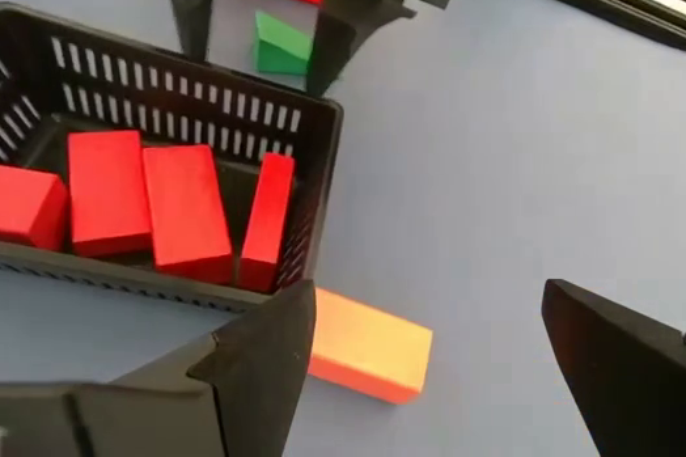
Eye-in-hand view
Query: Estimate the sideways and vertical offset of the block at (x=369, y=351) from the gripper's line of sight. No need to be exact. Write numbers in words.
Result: two centimetres to the left / five centimetres down
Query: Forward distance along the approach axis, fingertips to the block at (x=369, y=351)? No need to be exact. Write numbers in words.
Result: five centimetres
